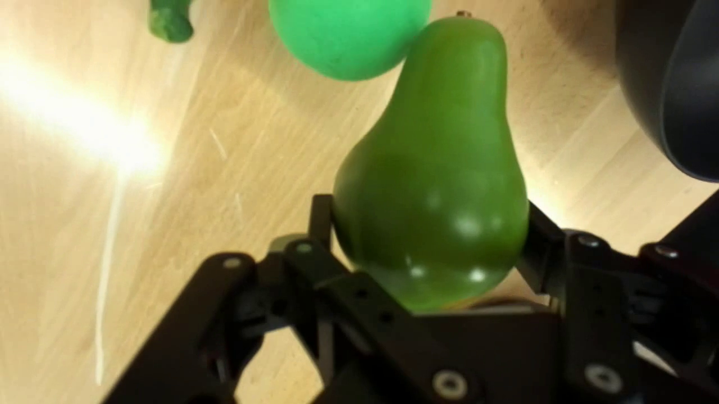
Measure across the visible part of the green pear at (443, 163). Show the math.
True span ≈ 5.9 cm
Edge pixels: (336, 179), (515, 153)
Apparent span = √((515 − 336)² + (179 − 153)²) = 181 px
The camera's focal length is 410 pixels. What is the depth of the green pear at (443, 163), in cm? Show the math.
Distance from the camera = focal length × true span / apparent span = 410 × 5.9 / 181 = 13.4 cm
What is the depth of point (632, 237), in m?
0.339
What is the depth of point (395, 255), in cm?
12.6
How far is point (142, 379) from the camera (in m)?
0.074
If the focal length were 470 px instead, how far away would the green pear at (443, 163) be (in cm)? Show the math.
Distance from the camera = focal length × true span / apparent span = 470 × 5.9 / 181 = 15.3 cm
